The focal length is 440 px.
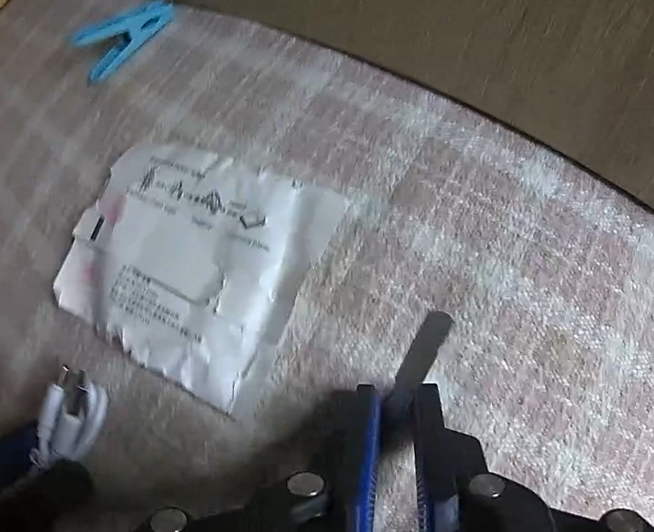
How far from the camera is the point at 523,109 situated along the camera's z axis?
136 millimetres

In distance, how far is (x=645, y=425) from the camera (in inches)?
4.35

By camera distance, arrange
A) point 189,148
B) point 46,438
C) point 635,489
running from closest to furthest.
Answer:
point 635,489
point 46,438
point 189,148

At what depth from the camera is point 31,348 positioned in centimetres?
15.8

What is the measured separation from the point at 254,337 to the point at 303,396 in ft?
0.08

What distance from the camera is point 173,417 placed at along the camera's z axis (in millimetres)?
139

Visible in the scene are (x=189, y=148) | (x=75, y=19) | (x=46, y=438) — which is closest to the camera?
(x=46, y=438)

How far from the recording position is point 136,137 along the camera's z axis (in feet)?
0.59

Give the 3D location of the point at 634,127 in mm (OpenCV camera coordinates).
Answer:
(96, -45, 111)

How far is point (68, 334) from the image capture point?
157 millimetres

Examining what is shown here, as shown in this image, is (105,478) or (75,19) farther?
(75,19)

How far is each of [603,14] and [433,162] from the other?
7.8cm

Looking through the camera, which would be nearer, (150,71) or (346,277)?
(346,277)

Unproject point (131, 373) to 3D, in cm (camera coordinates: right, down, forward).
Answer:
(-7.2, 3.8, 14.7)

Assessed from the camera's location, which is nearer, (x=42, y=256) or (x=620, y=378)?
(x=620, y=378)

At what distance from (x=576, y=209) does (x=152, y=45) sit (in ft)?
0.69

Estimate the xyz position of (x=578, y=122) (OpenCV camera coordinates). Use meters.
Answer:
(0.082, -0.049, 0.125)

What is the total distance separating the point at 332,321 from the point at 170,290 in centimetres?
5.9

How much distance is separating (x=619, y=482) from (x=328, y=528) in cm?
10.1

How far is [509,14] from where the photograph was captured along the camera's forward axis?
11.1 cm

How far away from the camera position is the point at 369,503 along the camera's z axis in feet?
0.27

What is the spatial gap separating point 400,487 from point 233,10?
0.20 metres

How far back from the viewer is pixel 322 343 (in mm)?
138
